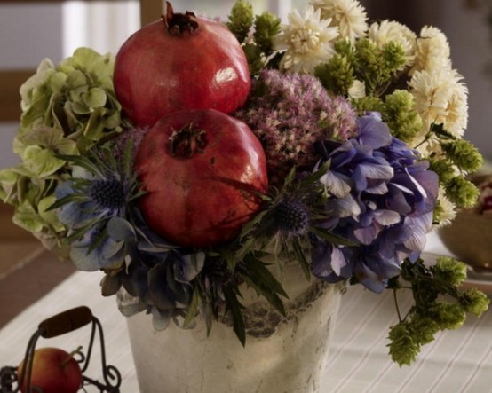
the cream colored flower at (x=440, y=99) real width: 56 millimeters.
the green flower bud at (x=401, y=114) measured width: 25 millimeters.
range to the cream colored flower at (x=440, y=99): 1068 millimeters.
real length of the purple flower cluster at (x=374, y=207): 116 millimeters.
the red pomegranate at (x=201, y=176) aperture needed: 91 millimeters.
